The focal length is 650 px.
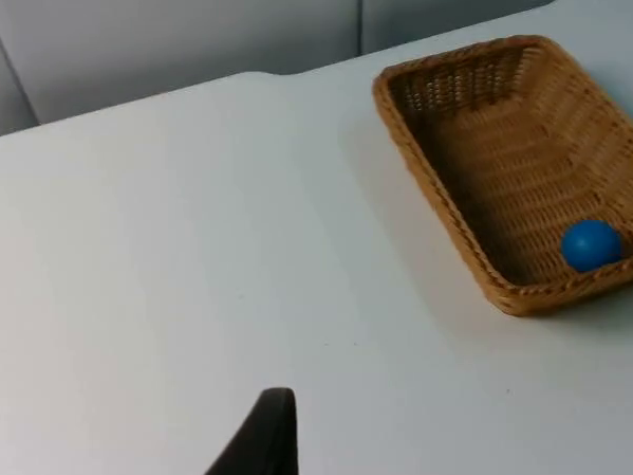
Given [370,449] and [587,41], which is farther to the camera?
[587,41]

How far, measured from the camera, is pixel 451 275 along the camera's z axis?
54.6cm

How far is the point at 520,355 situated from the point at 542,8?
505 millimetres

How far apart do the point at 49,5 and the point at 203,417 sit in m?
0.459

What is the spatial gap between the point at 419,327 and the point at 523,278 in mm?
97

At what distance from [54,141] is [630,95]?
2.005ft

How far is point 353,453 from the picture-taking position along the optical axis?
1.477ft

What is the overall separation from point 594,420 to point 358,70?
460 mm

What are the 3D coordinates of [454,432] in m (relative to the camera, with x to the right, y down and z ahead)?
(0.098, 0.137, 0.457)

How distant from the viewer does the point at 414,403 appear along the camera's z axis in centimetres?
47.2

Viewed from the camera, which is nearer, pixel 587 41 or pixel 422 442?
pixel 422 442

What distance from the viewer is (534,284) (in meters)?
0.528

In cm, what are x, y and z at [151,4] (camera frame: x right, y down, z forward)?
(-17.6, -24.9, 70.6)

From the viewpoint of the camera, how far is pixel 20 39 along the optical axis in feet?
2.262

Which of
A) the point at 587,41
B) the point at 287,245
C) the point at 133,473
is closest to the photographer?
the point at 133,473

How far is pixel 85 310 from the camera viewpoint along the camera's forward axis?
1.783 feet

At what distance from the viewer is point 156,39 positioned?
737 millimetres

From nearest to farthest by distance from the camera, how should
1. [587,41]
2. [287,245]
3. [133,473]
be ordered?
[133,473]
[287,245]
[587,41]

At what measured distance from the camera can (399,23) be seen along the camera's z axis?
32.26 inches

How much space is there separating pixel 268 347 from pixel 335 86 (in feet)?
1.135

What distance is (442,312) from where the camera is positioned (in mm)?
523

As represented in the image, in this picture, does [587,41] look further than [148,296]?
Yes

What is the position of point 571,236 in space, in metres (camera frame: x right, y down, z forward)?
(0.202, -0.001, 0.514)
